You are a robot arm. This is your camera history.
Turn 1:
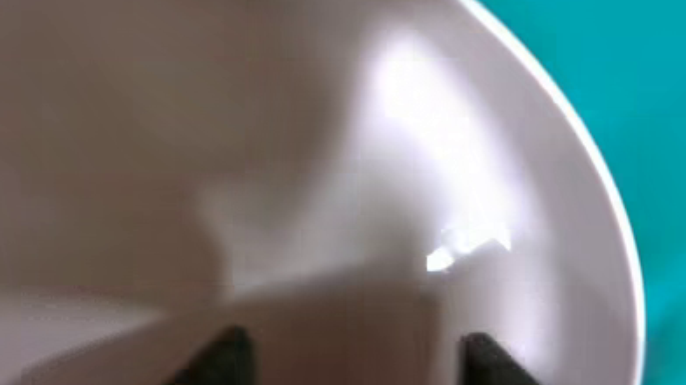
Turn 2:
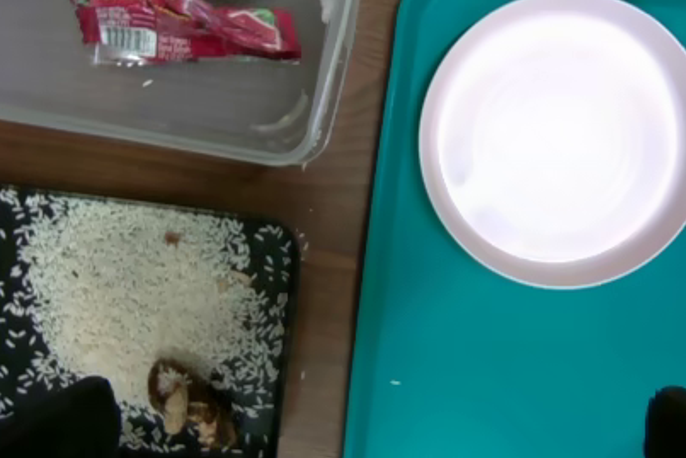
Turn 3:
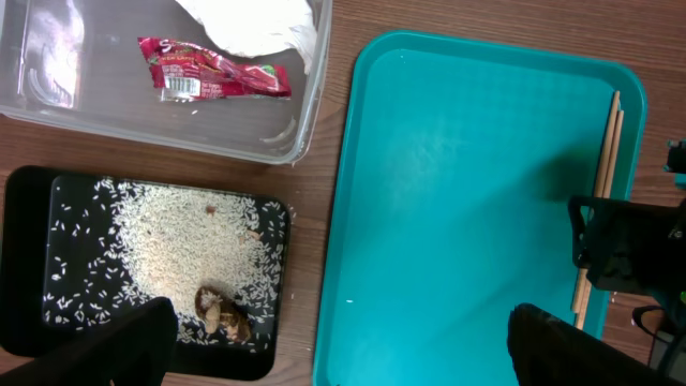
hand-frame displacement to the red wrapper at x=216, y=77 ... 12.3 cm to the left, then 2.6 cm up, then 27.8 cm forward
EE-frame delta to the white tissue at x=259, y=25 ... 7.8 cm to the left, then 7.1 cm up, then 28.2 cm forward
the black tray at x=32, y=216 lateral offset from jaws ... 31.5 cm to the left
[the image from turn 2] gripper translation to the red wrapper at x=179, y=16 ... 12.1 cm to the left, then 3.3 cm up, then 27.3 cm forward
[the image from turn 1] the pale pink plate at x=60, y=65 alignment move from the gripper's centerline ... 4.2 cm to the left, then 4.8 cm up
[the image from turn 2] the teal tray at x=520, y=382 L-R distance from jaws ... 9.4 cm to the right
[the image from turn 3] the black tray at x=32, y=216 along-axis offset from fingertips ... 23.3 cm
